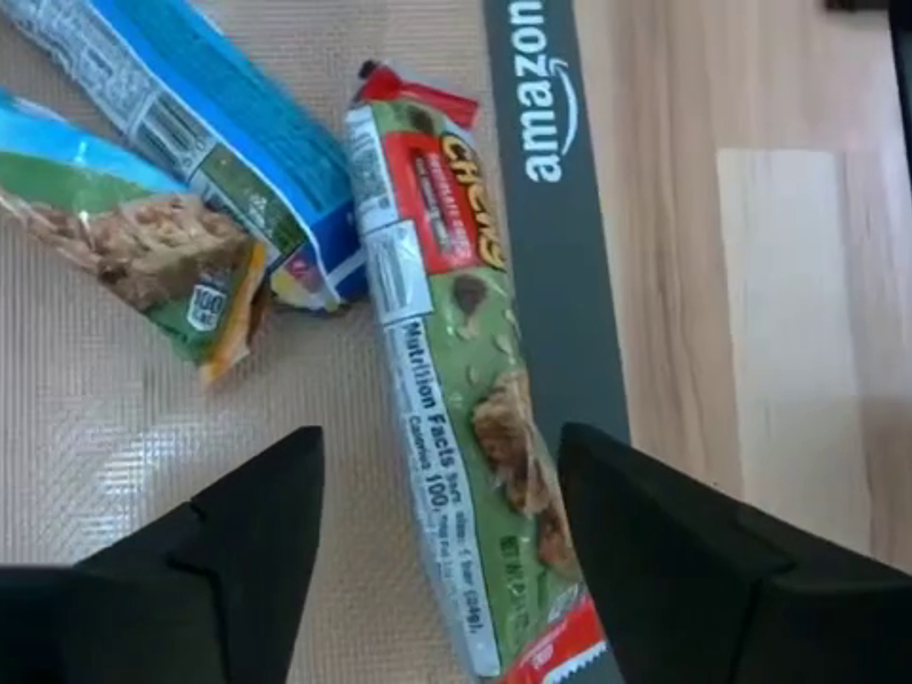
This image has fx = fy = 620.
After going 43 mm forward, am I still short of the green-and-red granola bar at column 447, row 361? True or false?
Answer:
False
